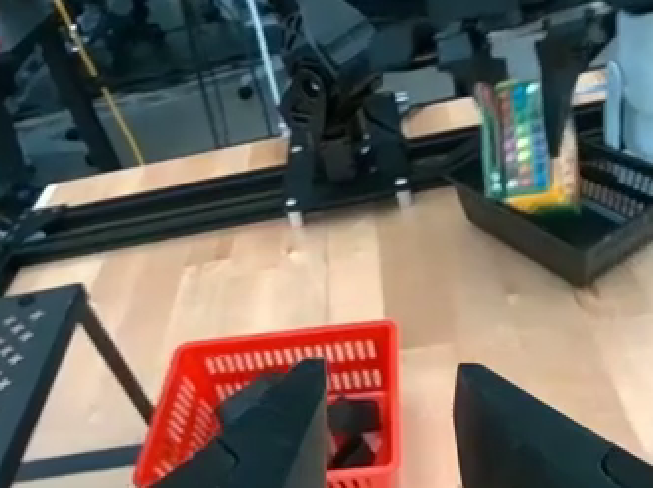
direction to move the black basket near column 568, row 246 to reach the red basket near column 215, row 367, left or right: left
The way the black basket near column 568, row 246 must go, vertically in the frame, to land at the red basket near column 215, row 367 is down.
